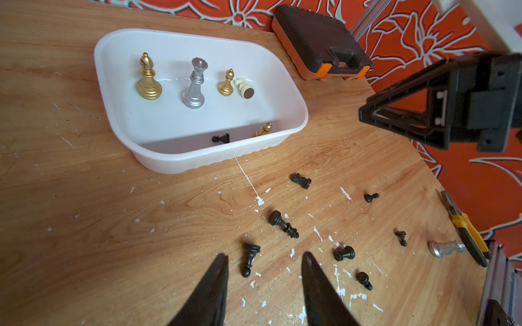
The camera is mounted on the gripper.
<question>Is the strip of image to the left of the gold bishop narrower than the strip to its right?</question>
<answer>yes</answer>
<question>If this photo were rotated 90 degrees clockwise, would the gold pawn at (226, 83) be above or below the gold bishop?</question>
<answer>below</answer>
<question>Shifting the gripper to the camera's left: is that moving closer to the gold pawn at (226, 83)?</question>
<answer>yes</answer>
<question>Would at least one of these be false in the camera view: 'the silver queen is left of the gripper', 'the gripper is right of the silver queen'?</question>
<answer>no</answer>
